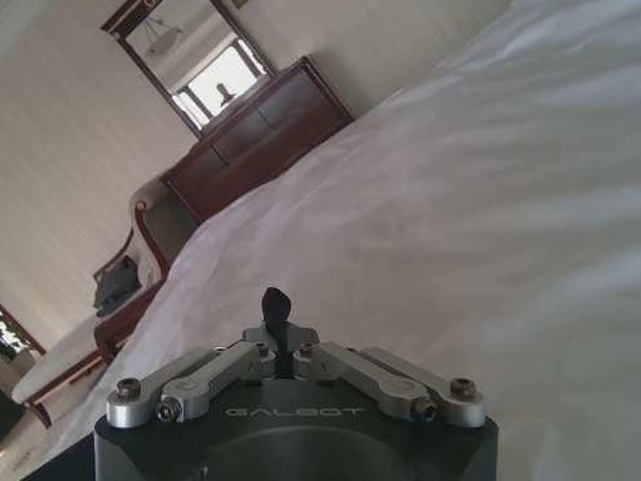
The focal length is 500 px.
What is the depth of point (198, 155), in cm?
304.8
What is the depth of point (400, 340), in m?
0.385
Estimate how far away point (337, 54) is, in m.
3.188
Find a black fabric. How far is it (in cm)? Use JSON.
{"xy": [119, 285], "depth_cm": 332.2}
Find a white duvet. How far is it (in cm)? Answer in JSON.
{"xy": [475, 234], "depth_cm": 42.8}
